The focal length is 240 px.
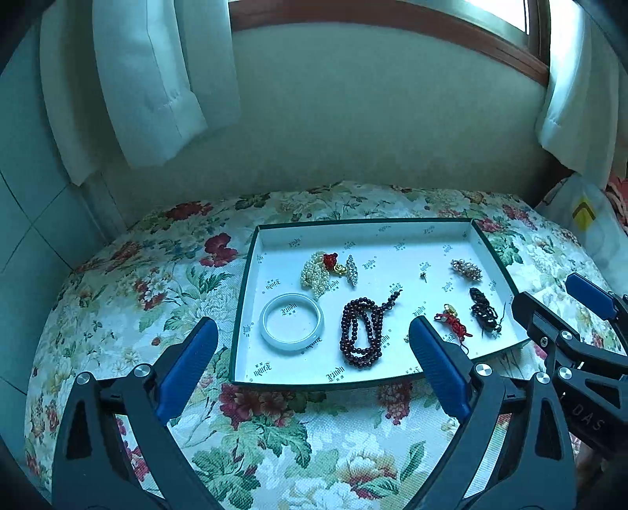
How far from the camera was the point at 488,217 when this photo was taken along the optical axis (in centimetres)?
41.2

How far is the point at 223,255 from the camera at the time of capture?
1.167ft

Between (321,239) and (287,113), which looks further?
(287,113)

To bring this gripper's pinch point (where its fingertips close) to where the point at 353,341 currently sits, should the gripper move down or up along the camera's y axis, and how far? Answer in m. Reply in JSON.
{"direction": "down", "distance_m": 0.052}

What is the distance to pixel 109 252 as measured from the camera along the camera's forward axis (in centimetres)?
38.8

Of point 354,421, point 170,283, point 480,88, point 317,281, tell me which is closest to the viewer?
point 354,421

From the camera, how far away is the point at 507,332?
217 mm

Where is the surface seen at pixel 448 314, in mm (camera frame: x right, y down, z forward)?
(152, 69, 239)

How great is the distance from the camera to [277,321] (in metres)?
0.258

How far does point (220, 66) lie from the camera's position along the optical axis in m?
0.281

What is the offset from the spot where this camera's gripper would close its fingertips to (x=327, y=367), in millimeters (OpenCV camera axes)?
(13, 77, 89)

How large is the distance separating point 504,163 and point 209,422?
0.835 m

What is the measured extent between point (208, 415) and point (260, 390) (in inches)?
2.53

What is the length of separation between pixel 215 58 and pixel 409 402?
1.711 feet

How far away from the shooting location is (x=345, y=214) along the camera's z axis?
1.292ft

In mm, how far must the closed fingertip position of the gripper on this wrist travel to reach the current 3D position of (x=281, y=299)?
146

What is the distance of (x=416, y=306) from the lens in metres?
0.260

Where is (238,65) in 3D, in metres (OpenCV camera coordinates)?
(-0.143, -0.356, 0.340)

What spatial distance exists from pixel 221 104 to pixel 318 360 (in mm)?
402

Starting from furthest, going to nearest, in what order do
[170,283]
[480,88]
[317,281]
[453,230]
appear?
[480,88]
[453,230]
[170,283]
[317,281]

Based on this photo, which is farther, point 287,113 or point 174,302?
point 287,113

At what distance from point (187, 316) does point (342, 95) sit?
0.467m

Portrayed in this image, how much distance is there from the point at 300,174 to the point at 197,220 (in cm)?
24.1

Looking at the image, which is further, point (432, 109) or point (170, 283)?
point (432, 109)

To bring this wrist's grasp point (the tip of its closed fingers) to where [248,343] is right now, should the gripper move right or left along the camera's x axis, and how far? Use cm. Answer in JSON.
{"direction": "left", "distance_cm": 6.9}

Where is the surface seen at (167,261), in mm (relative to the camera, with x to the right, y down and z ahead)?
(-240, 14, 345)

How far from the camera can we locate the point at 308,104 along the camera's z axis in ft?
1.355
